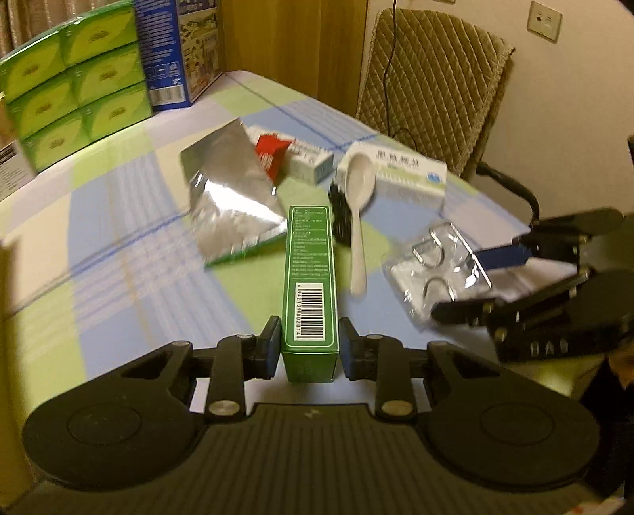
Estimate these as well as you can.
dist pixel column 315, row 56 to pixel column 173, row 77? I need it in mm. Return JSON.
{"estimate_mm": 496}
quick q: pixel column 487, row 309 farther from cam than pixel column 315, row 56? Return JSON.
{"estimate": false}
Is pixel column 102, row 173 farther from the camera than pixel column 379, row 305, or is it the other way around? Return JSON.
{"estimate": "pixel column 102, row 173"}
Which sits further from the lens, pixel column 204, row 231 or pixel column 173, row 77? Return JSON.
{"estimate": "pixel column 173, row 77"}
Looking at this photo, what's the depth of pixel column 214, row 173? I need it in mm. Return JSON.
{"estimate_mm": 266}
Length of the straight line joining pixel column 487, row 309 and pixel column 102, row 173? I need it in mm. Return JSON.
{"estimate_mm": 483}
